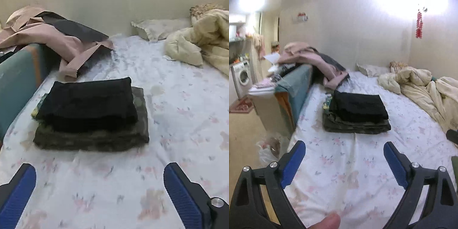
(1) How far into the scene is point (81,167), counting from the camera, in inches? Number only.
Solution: 17.6
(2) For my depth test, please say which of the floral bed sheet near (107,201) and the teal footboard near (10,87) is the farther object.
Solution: teal footboard
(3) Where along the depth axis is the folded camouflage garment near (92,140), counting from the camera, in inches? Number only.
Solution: 18.7
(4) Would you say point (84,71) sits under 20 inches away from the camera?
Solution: no
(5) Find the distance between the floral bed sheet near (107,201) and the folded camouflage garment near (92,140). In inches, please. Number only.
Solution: 6.7
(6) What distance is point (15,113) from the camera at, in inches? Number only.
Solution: 24.5
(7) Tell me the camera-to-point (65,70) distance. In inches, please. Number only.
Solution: 32.1
